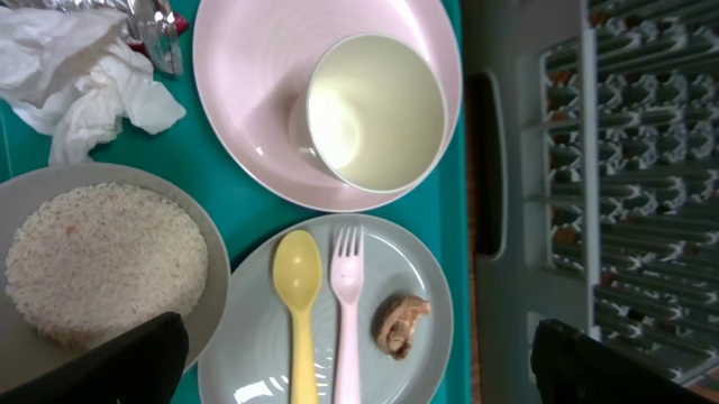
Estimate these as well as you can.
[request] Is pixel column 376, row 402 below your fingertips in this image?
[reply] Yes
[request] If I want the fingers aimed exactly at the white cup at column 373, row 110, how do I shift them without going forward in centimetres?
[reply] Right: 0.9 cm, then up: 1.9 cm
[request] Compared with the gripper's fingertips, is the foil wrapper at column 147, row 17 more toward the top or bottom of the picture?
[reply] Top
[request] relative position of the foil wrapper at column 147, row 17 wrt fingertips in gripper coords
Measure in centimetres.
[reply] Left: 10.5 cm, then up: 7.6 cm, then forward: 13.0 cm
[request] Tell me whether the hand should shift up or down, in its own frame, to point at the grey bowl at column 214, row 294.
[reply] Down
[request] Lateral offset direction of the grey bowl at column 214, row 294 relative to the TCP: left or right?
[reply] Left
